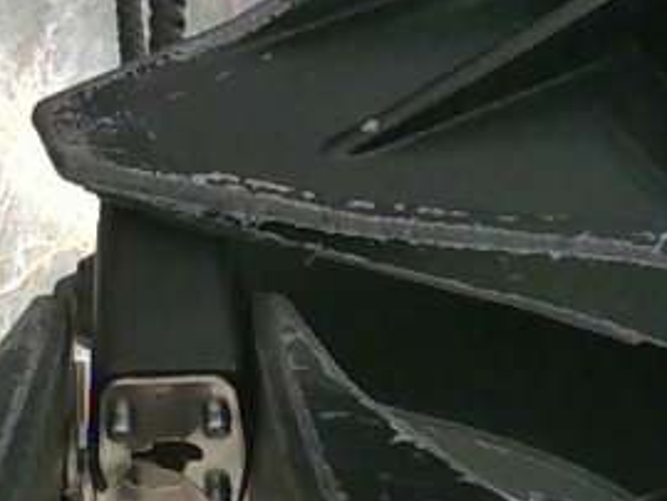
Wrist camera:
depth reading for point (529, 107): 5.4 inches
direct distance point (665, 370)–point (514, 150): 1.9 inches
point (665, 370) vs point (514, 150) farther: point (665, 370)
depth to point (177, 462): 4.6 inches
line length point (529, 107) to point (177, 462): 2.4 inches
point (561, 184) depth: 5.1 inches
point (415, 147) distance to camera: 5.2 inches
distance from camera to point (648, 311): 4.8 inches
